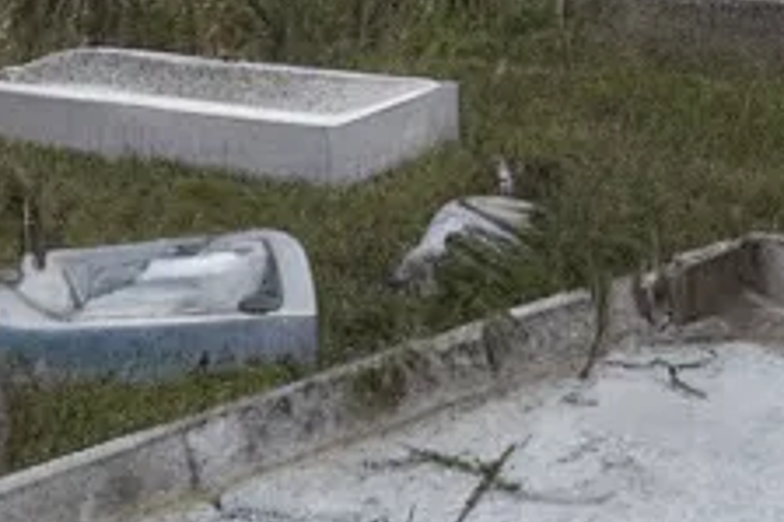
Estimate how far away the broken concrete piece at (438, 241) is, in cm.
569.1
